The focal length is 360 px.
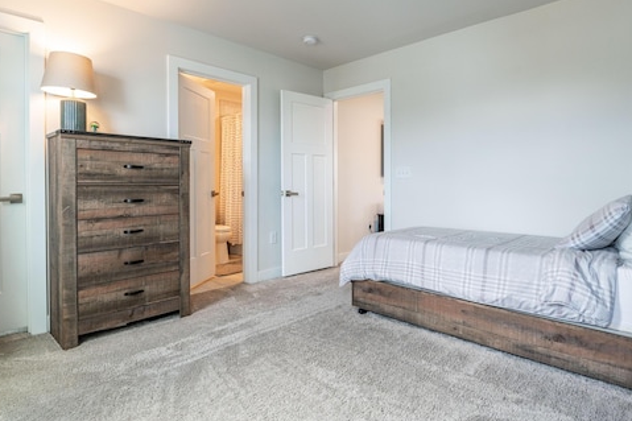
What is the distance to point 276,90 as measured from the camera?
155 inches

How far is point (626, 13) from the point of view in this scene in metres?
2.60

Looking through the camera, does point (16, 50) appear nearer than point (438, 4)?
Yes

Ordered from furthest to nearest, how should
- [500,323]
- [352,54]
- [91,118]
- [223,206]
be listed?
[223,206] > [352,54] > [91,118] > [500,323]

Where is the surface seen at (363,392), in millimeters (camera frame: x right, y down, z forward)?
(217, 851, 1773)

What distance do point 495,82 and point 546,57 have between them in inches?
15.6

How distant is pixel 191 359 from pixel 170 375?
0.18 m

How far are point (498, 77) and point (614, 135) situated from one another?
0.96 meters

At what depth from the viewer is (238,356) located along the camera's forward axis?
2.11 m

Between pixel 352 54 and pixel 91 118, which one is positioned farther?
pixel 352 54

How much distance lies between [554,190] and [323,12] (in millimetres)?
2334

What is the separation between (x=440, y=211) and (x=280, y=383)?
239 cm

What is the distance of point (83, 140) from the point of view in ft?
7.10

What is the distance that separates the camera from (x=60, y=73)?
7.14 feet

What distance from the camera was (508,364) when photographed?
2087mm

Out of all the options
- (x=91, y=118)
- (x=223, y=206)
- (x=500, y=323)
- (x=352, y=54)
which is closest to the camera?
(x=500, y=323)

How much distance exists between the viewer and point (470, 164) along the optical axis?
339 centimetres

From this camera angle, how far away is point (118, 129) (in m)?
2.73

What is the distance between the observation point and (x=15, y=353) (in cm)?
210

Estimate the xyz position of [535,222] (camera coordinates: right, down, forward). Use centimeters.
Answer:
(177, 8, 306)

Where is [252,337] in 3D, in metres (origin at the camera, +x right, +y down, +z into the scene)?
(-0.42, 0.82, 2.39)

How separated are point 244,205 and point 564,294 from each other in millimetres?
2716

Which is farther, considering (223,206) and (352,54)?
(223,206)
